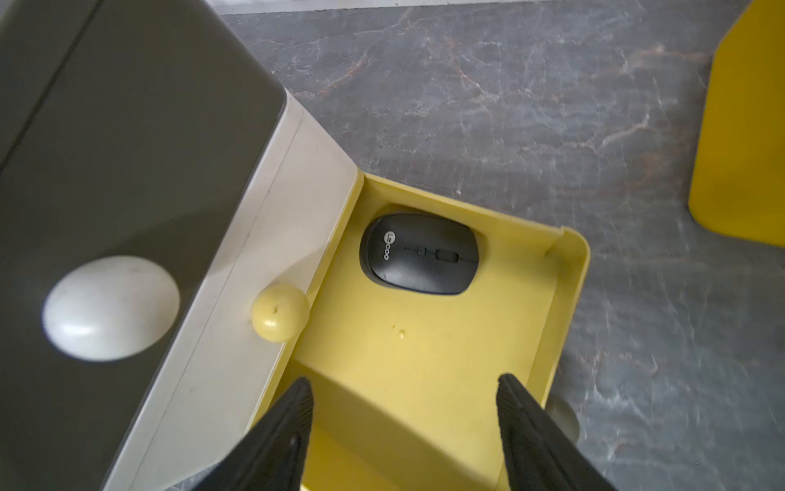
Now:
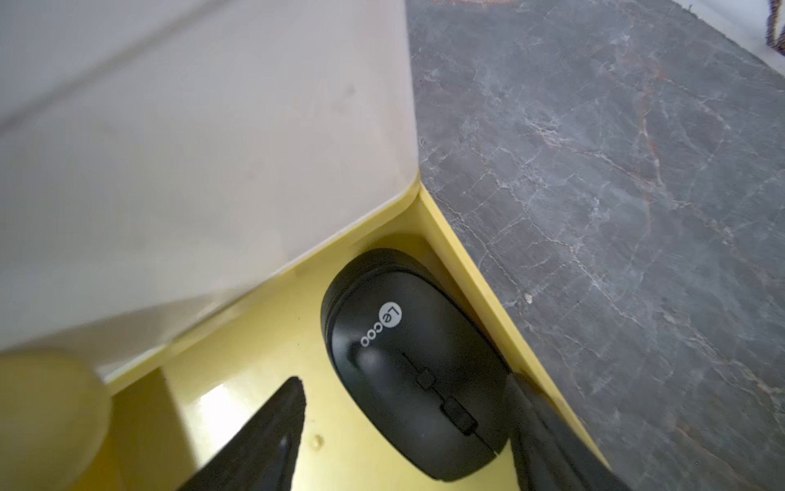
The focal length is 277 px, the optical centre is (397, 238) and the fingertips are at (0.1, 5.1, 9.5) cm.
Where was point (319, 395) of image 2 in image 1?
[390, 311]
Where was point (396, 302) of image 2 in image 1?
[389, 231]
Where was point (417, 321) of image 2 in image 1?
[403, 232]
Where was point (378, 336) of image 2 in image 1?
[390, 250]
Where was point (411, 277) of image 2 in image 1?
[390, 217]
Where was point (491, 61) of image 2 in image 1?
[371, 99]
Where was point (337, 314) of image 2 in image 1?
[369, 261]
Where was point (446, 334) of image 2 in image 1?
[421, 227]
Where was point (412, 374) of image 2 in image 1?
[414, 253]
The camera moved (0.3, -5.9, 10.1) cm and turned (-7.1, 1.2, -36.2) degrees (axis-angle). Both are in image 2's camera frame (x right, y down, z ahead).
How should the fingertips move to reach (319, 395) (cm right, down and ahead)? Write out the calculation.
In image 1: (390, 311)
Lens distortion: small
Without the rotation = (390, 311) rotated by (7.1, -1.2, 36.2) degrees = (354, 258)
Disparity in y = 258 - 395 = -137 px
Pixels from centre = 258 - 238 = 20 px
Depth = (focal length * move down - pixels from centre * move ahead) / disparity = (277 * (-5.9) - 20 * 10.1) / (-137) = (-1634.3 - 202) / (-137) = -1836.3 / (-137) = 13.4 cm
Right of the camera: about -3.8 cm
Down from the camera: about 7.1 cm
Offset = (right, down, depth) - fingertips = (-3.8, 7.1, 13.4) - (0.1, 5.1, 9.5) = (-3.9, 2.0, 3.9) cm
Would the fingertips close on that exact spot? no
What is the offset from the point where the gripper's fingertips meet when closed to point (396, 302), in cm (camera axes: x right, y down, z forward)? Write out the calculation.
In image 1: (389, 231)
Lens distortion: small
Without the rotation = (389, 231) rotated by (7.1, -1.2, 36.2) degrees = (400, 193)
Disparity in y = 193 - 302 = -109 px
Pixels from centre = 193 - 238 = -45 px
Depth = (focal length * move down - pixels from centre * move ahead) / disparity = (277 * (-5.9) - (-45) * 10.1) / (-109) = (-1634.3 - (-454.5)) / (-109) = -1179.8 / (-109) = 10.8 cm
Right of the camera: about 0.0 cm
Down from the camera: about 2.3 cm
Offset = (right, down, depth) - fingertips = (0.0, 2.3, 10.8) - (0.1, 5.1, 9.5) = (-0.1, -2.8, 1.3) cm
Would the fingertips close on that exact spot? no
